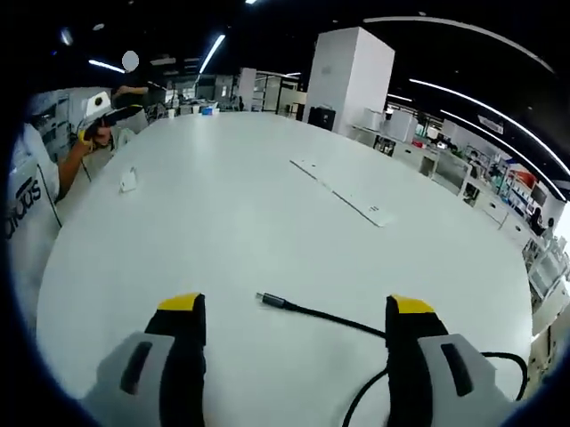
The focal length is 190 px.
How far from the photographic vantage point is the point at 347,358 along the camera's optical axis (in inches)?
4.64

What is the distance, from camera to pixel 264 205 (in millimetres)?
289

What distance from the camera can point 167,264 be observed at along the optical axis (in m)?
0.164

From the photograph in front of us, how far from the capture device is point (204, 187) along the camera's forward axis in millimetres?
306

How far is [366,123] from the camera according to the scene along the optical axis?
95.98 inches

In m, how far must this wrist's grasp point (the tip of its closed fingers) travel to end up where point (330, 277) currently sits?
0.070

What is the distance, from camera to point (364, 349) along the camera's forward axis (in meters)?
0.126

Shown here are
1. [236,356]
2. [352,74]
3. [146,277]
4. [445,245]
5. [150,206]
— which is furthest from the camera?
[352,74]

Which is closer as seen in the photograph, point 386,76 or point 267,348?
point 267,348

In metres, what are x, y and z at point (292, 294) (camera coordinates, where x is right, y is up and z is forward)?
(-0.002, -0.073, 0.168)

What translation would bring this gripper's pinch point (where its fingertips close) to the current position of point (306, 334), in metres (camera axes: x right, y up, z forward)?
(-0.001, -0.043, 0.008)

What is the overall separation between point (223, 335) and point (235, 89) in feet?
25.667

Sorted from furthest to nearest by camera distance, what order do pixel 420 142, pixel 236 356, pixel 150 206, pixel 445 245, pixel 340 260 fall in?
pixel 420 142
pixel 445 245
pixel 150 206
pixel 340 260
pixel 236 356

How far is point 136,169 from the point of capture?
0.337 meters

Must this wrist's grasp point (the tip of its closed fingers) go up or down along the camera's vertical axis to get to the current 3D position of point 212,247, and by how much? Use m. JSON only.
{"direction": "up", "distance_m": 0.020}

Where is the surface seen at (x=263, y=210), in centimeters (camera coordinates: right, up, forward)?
(-4.7, 1.0, 27.5)

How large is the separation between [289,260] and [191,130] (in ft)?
2.823

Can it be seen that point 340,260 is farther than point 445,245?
No

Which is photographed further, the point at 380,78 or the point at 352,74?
the point at 380,78

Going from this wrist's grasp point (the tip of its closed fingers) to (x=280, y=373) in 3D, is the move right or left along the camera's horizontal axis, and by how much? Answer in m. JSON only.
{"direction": "left", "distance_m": 0.023}

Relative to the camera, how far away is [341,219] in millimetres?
289

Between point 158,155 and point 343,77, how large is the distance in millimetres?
3017

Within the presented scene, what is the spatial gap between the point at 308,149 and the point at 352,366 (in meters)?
0.607

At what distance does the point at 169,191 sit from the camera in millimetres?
279

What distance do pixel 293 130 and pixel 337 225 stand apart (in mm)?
830

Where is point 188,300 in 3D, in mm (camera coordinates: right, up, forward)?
(-59, -46, 84)

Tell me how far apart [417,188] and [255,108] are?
23.801ft
